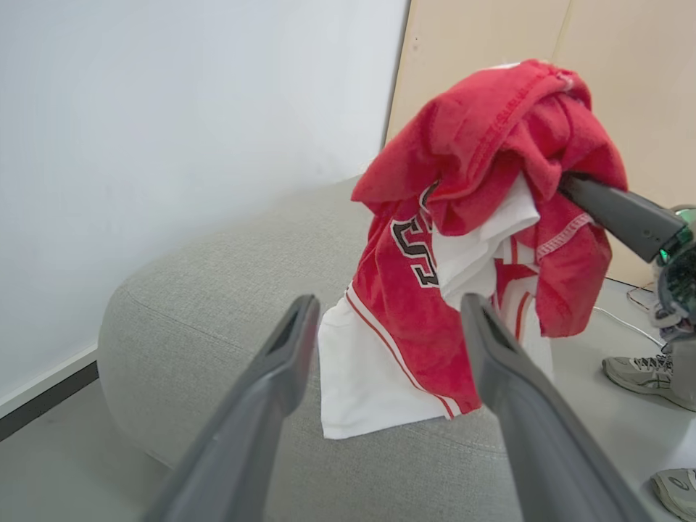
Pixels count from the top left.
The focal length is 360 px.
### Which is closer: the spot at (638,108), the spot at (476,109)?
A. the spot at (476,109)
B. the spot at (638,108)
A

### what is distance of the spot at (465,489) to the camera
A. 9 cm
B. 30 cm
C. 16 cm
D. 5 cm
B

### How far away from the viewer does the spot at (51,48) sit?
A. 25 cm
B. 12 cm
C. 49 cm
C

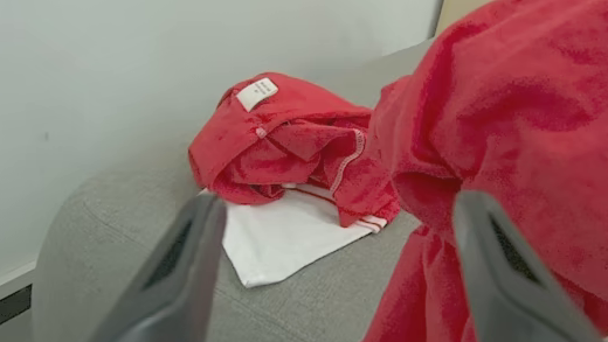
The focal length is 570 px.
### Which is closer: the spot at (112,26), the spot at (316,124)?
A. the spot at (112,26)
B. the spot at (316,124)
B

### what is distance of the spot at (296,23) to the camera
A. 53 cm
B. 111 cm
B

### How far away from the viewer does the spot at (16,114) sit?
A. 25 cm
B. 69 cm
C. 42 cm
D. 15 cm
B

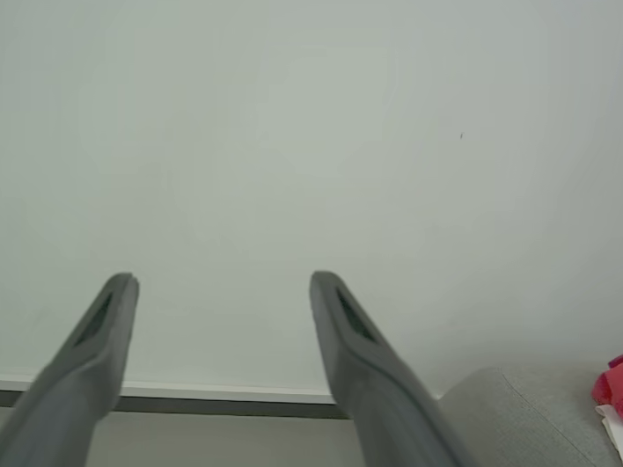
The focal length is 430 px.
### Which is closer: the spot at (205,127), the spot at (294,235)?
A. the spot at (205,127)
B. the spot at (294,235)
A

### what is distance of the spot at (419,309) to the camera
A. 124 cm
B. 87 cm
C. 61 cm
B

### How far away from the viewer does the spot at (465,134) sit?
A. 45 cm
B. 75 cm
B

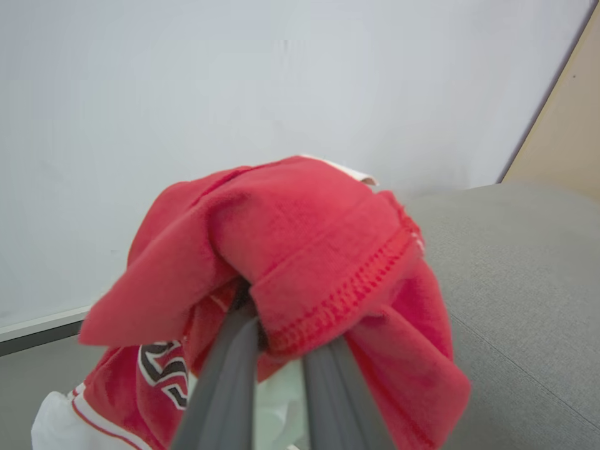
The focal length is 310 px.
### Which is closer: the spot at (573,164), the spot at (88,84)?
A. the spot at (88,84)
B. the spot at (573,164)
A

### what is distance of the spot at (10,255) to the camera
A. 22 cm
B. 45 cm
B

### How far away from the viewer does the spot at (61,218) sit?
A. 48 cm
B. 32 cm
A

